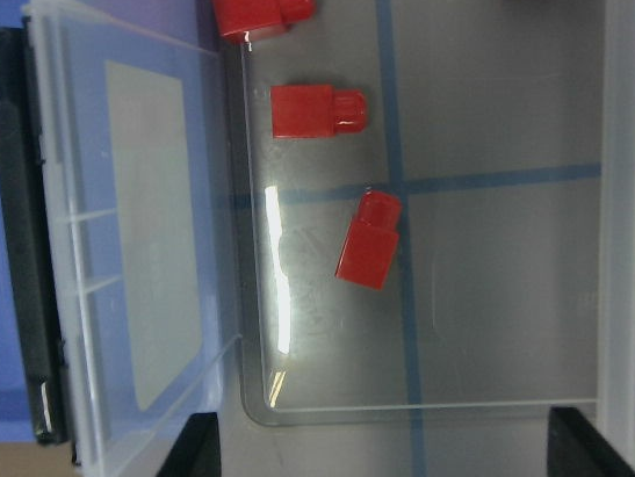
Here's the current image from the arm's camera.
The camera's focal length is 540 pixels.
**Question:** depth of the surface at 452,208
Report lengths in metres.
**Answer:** Looks like 0.351 m.

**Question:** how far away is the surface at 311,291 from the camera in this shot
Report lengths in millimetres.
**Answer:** 366 mm or so.

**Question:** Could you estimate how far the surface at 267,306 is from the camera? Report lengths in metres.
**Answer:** It's roughly 0.371 m from the lens.

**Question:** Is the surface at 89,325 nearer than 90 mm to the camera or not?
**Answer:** nope

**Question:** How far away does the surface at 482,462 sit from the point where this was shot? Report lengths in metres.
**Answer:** Maybe 0.382 m.

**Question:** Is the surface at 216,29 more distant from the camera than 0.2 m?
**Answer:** yep

